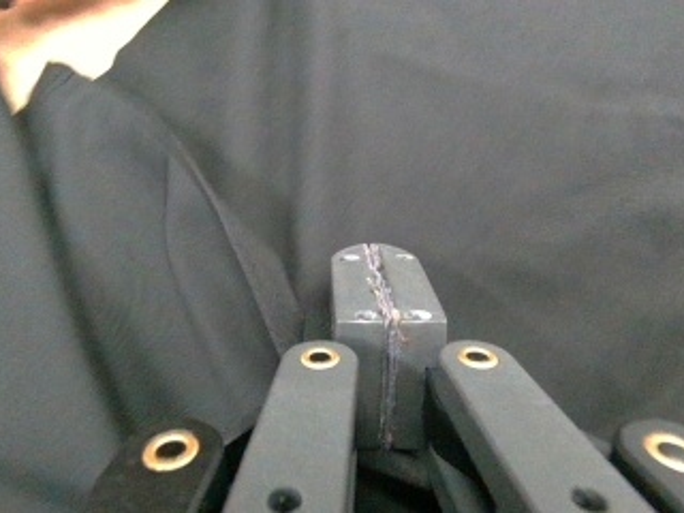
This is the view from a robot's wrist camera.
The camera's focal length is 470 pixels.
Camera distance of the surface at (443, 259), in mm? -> 122 mm
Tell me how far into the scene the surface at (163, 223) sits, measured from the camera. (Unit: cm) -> 15.1 cm
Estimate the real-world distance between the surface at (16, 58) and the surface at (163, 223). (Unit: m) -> 0.122 m
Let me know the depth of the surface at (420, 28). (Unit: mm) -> 158 mm
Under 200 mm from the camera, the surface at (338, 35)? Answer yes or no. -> yes
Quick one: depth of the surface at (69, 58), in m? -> 0.192 m
